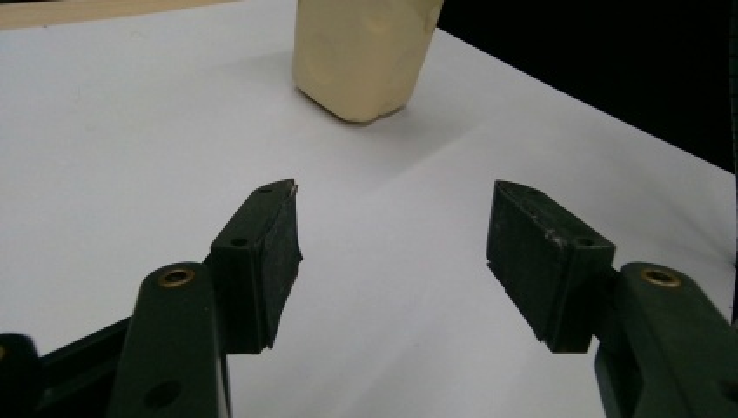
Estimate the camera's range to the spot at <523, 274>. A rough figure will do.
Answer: 9 cm
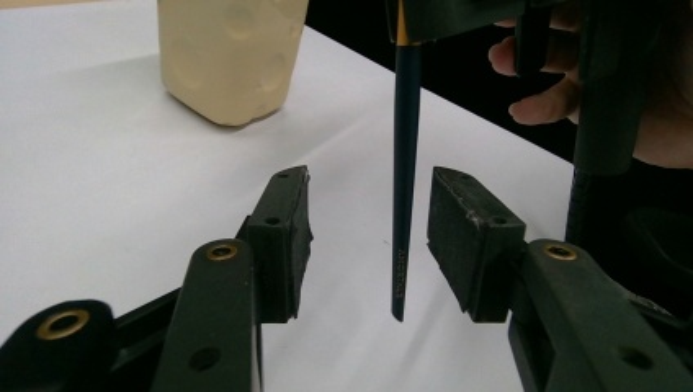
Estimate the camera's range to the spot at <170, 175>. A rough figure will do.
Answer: 23 cm
